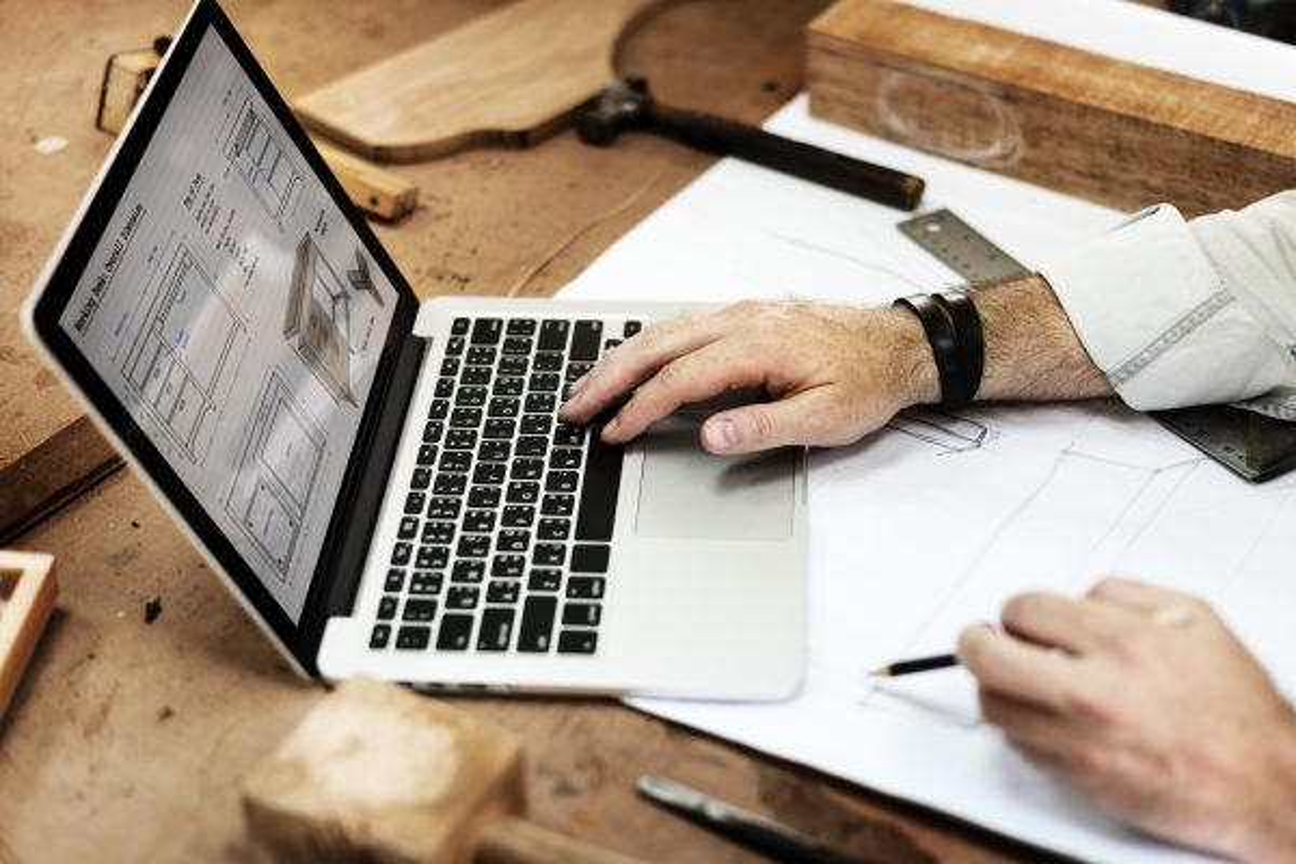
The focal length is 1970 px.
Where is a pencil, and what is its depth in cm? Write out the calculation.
Pixel: (914, 666)
Endpoints: (869, 672), (957, 657)
Apparent size = √((957 − 869)² + (672 − 657)²) = 89 px
Real size ≈ 4.7 cm
Distance = focal length × real size / apparent size = 1970 × 4.7 / 89 = 104.0 cm
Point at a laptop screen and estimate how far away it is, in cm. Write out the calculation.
Pixel: (236, 318)
Endpoints: (206, 29), (292, 621)
Apparent size = √((292 − 206)² + (621 − 29)²) = 598 px
Real size ≈ 32.4 cm
Distance = focal length × real size / apparent size = 1970 × 32.4 / 598 = 106.7 cm
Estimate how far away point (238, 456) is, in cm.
103.6
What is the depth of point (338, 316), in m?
1.173
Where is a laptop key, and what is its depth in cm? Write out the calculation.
Pixel: (599, 491)
Endpoints: (592, 538), (601, 439)
Apparent size = √((601 − 592)² + (538 − 439)²) = 99 px
Real size ≈ 5.7 cm
Distance = focal length × real size / apparent size = 1970 × 5.7 / 99 = 113.4 cm
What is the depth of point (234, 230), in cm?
108.9
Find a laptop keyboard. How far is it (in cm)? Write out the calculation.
Pixel: (504, 500)
Endpoints: (478, 646), (543, 318)
Apparent size = √((543 − 478)² + (646 − 318)²) = 334 px
Real size ≈ 19.0 cm
Distance = focal length × real size / apparent size = 1970 × 19.0 / 334 = 112.1 cm
